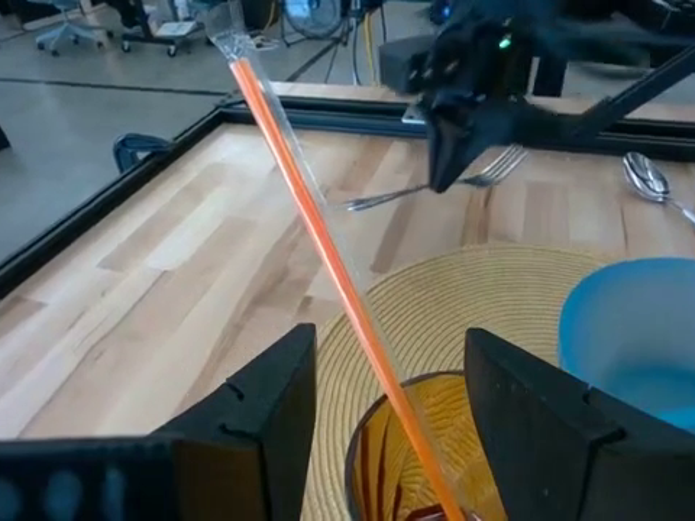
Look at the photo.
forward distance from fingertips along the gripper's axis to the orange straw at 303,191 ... 105 millimetres
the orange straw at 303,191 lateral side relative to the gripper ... left
